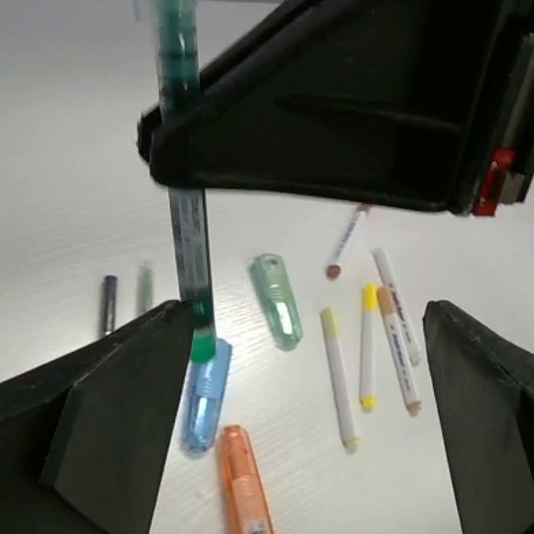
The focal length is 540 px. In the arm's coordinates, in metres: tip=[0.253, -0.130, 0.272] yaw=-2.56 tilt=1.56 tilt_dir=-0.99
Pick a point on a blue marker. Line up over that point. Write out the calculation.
Blue marker: at (206, 390)
Going straight down, the gripper lands at: (144, 509)
Error right in the image ≈ 0.025 m
Error up in the image ≈ 0.080 m
Image right, in the arm's axes = (cos(yaw), sin(yaw)) = (cos(-2.56), sin(-2.56)) = (-0.836, -0.549)
Image up, in the arm's axes = (-sin(yaw), cos(yaw)) = (0.549, -0.836)
Move = error right * image right + error up * image up = 0.025 * (-0.836, -0.549) + 0.080 * (0.549, -0.836) = (0.023, -0.081) m
New position = tip + move = (0.253, -0.130) + (0.023, -0.081) = (0.276, -0.211) m
Length of the move = sqrt(0.023^2 + (-0.081)^2) = 0.084 m
Already lined up (within 0.02 m)? 0.084 >= 0.02, so no
